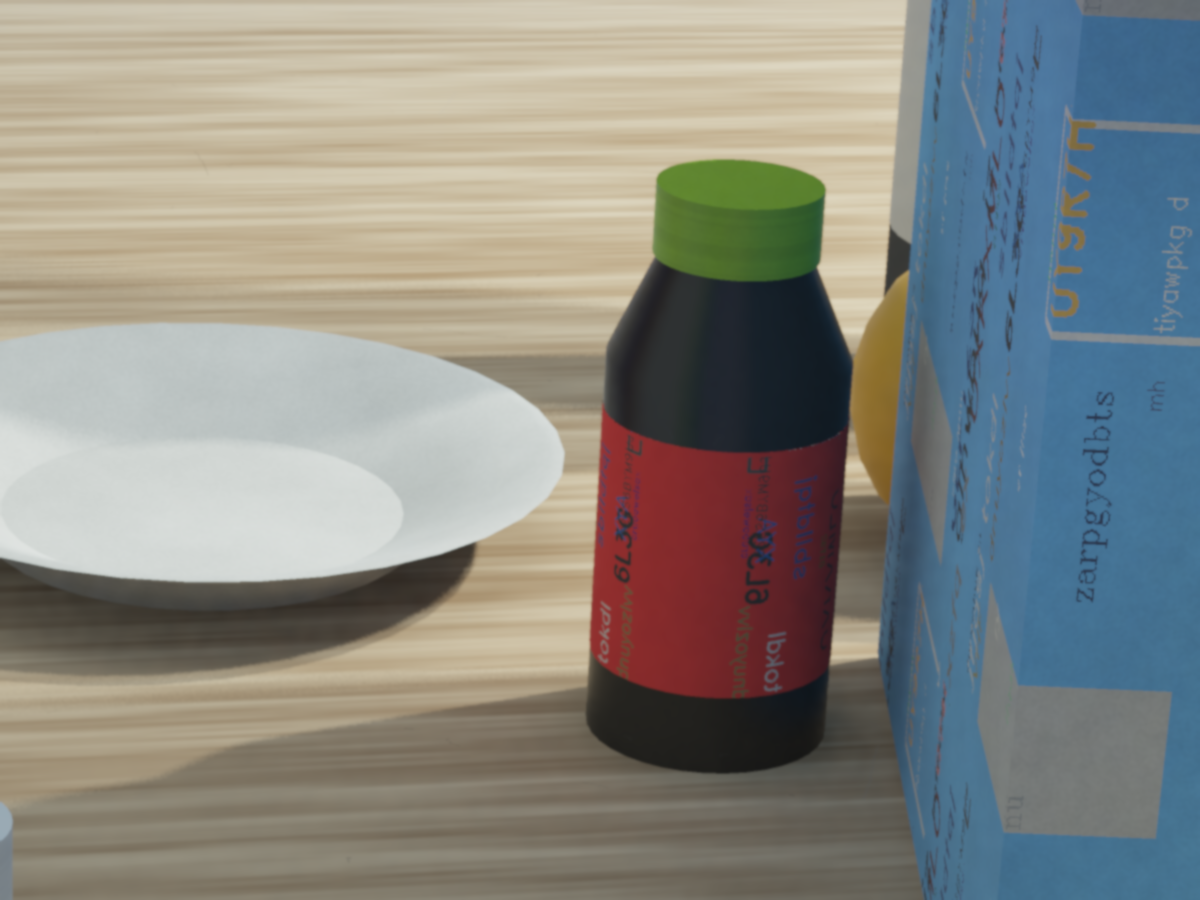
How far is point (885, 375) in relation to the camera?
813 mm

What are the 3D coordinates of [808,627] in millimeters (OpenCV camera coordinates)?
(37, 32, 733)

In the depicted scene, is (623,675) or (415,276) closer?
(623,675)

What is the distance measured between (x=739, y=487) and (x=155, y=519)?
6.21 inches

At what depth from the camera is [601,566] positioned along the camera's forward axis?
2.416ft

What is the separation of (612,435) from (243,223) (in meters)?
0.314

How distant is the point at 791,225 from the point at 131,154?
1.304 ft

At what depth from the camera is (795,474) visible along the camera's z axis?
0.718m

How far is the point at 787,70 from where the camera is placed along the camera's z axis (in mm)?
1183

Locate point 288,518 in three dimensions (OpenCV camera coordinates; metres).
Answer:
(-0.063, 0.014, 0.828)

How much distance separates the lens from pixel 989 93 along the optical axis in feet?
2.130

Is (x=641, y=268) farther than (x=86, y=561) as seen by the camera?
Yes

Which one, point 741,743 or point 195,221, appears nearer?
point 741,743

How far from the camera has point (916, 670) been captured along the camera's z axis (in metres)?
0.718

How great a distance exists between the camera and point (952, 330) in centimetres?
68.6

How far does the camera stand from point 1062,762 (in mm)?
589

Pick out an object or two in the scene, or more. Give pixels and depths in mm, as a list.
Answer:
- plate (250, 462): 857 mm
